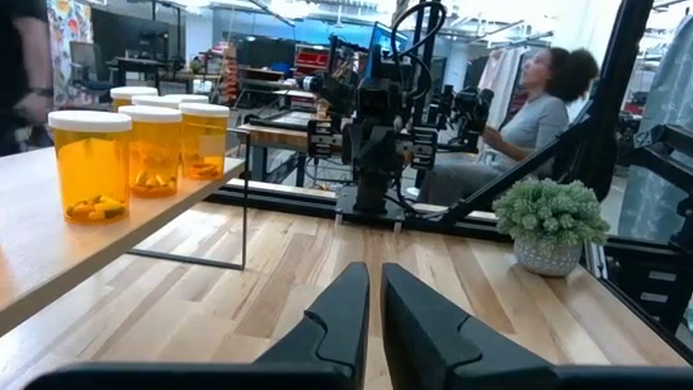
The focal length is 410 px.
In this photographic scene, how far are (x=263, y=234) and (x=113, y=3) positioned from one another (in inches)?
193.94

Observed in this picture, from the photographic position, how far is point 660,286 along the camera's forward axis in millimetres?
714

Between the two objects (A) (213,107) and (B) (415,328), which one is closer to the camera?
(B) (415,328)

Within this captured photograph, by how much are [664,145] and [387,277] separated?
881 millimetres

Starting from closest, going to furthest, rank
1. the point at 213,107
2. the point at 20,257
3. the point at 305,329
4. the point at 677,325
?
the point at 305,329 < the point at 20,257 < the point at 213,107 < the point at 677,325

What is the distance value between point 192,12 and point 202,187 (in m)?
4.806

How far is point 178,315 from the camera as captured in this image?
412mm

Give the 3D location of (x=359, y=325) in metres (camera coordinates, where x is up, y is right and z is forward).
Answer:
(-0.022, 0.002, 0.070)

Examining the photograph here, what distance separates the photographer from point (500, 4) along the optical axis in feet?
13.746

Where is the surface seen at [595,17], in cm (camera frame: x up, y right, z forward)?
(159.3, 223.7, 373.8)

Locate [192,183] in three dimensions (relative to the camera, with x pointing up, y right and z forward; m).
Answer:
(0.010, -0.137, 0.364)

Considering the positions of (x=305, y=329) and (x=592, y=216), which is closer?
(x=305, y=329)

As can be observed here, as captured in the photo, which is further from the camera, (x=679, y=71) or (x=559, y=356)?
(x=679, y=71)

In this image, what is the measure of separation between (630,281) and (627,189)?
2.506 meters

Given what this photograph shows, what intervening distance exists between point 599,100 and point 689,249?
0.320 meters

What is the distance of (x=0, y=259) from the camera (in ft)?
0.668

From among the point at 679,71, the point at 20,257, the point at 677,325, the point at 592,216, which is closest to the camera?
the point at 20,257

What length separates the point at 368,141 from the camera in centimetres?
63.0

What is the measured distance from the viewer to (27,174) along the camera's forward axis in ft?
1.103

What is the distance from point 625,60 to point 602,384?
0.758 m

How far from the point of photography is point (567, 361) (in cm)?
41.1

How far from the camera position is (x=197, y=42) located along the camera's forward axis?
4.532 metres

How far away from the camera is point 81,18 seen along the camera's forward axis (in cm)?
426.2
